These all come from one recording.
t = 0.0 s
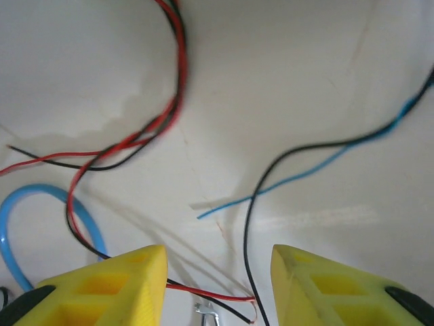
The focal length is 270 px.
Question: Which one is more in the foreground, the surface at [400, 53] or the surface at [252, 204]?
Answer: Closer: the surface at [400, 53]

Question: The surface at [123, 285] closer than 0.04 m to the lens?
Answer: Nope

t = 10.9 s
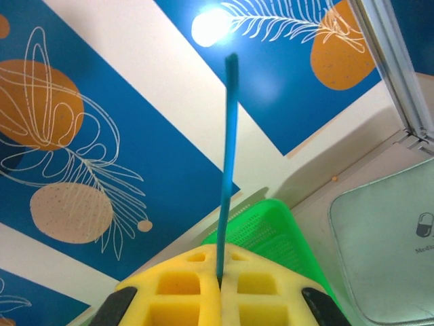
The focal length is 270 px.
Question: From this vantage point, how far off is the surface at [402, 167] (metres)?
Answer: 0.539 m.

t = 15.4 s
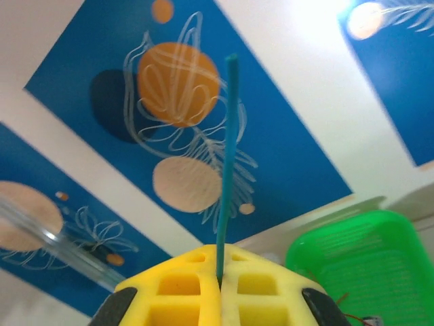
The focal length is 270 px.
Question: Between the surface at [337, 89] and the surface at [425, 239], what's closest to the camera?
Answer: I'd say the surface at [337, 89].

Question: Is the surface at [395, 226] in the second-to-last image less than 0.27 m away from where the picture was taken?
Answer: Nope

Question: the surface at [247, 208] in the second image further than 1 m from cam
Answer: Nope

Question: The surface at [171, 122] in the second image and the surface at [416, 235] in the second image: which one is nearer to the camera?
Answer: The surface at [416, 235] in the second image.

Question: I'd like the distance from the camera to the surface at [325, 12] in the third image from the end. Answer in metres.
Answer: 0.161 m or so.

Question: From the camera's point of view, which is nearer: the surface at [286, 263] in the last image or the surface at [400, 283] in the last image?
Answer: The surface at [400, 283] in the last image.

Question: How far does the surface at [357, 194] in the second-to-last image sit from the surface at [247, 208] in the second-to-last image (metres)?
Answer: I'd say 0.264 m.

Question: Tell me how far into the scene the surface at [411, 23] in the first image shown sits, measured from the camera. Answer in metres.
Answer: 0.149 m or so.

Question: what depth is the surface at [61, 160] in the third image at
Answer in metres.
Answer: The surface at [61, 160] in the third image sits about 0.651 m away.

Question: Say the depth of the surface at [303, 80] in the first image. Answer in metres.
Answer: 0.173 m, roughly.

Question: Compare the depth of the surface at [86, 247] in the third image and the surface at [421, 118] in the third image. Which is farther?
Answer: I think the surface at [86, 247] in the third image.

